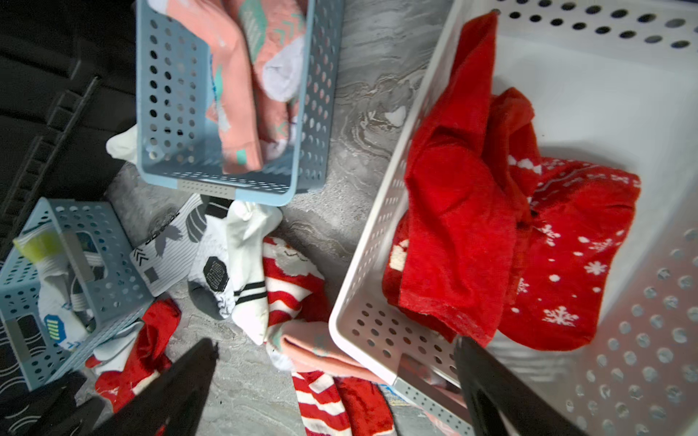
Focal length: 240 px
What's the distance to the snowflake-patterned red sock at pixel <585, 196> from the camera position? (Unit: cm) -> 17.6
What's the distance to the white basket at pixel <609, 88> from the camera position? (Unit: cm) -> 19.2
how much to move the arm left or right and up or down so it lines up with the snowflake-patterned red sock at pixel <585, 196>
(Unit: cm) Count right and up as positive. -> 17.7, 2.0
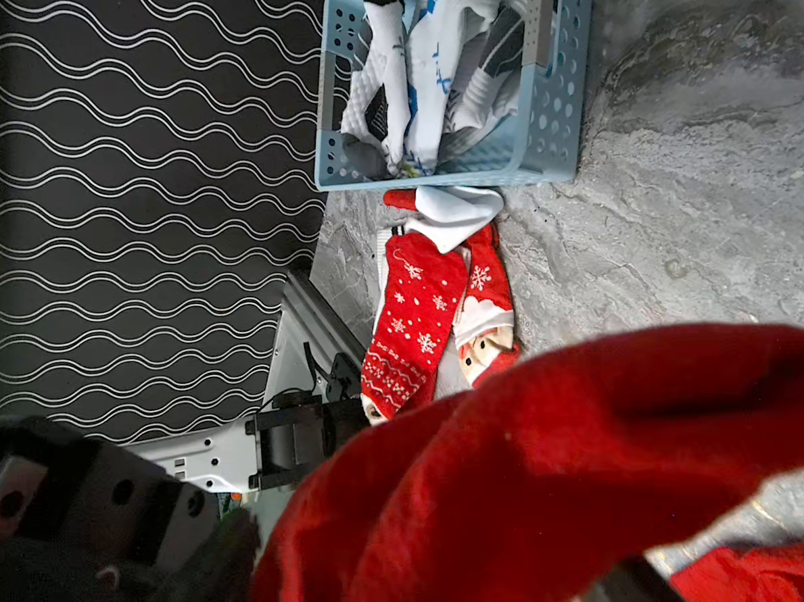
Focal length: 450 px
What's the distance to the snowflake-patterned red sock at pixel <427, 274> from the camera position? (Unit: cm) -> 44.0
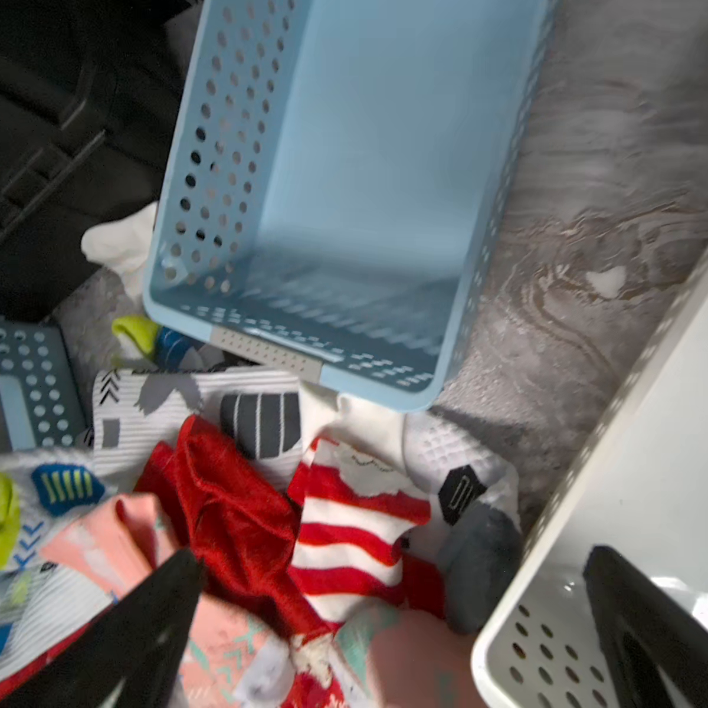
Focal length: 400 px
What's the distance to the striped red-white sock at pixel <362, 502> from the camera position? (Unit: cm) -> 23.8
